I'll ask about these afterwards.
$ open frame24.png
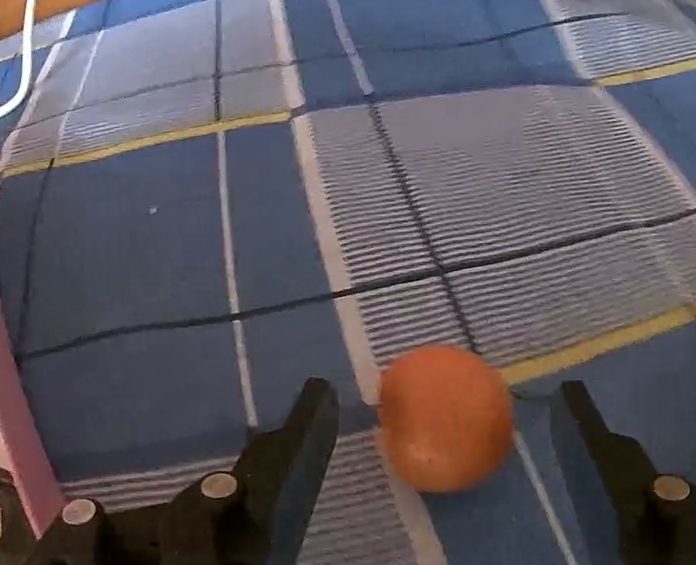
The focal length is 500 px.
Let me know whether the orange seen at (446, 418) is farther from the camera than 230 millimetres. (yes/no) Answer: No
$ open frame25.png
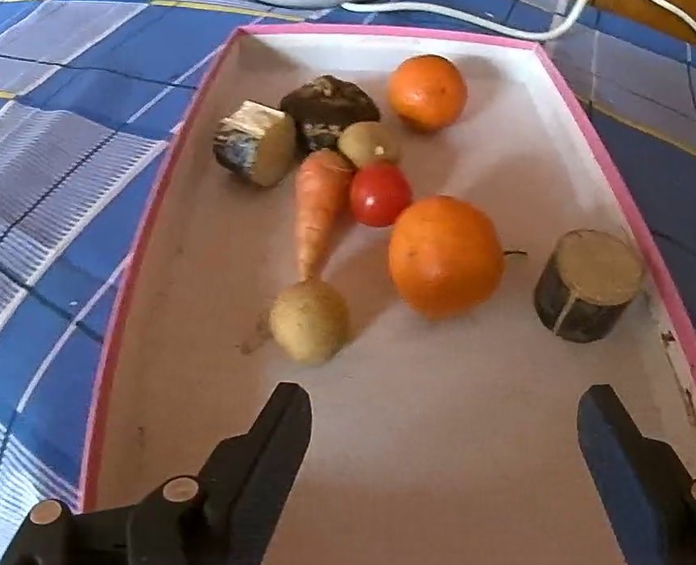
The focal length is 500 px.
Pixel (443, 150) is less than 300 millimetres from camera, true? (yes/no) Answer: Yes
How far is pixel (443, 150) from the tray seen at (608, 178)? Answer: Around 82 millimetres
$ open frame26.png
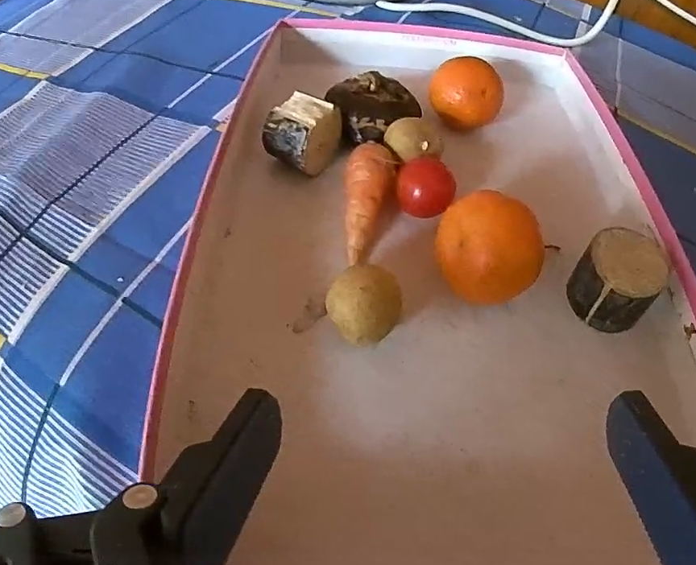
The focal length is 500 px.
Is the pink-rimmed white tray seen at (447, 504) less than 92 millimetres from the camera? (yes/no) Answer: No
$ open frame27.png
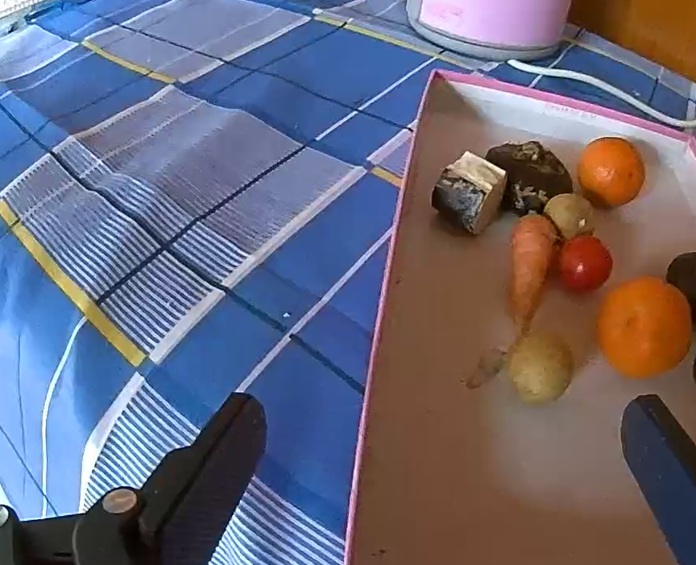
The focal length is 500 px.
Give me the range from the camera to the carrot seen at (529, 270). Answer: Around 198 millimetres
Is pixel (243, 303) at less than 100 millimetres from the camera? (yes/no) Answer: No
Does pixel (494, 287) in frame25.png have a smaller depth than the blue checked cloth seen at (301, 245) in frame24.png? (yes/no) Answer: Yes
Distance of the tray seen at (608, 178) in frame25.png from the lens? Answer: Around 188 millimetres
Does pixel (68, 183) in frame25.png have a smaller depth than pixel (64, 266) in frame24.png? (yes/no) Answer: No
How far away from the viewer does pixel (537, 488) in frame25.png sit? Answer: Around 137 millimetres
